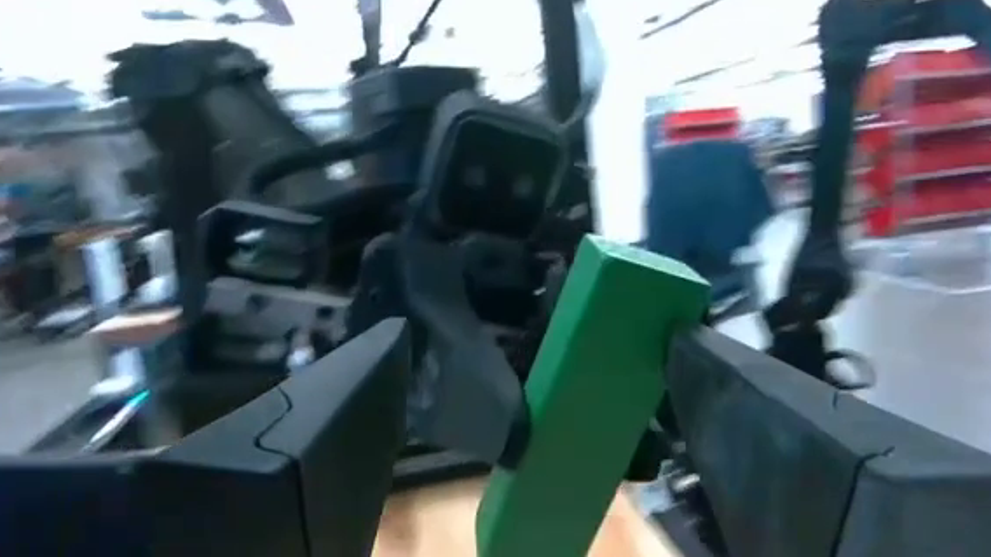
(1) How far is the fingertip position from the green block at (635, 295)? Spell it out.
Solution: Two centimetres.
